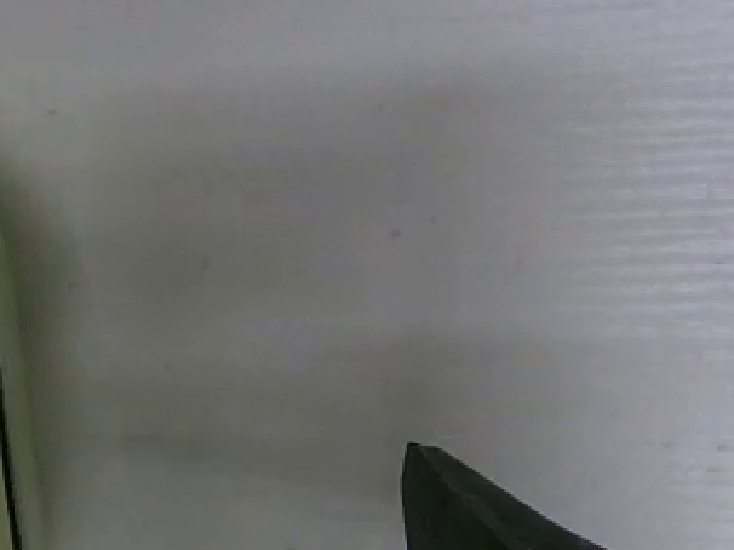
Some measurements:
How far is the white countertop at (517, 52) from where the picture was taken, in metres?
roughly 0.14 metres
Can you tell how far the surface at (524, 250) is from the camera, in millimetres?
roughly 149 millimetres
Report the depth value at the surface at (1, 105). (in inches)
roughly 6 inches
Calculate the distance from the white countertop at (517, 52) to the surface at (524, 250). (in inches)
roughly 1 inch
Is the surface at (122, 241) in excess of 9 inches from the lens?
no
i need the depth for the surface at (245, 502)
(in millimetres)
roughly 163 millimetres
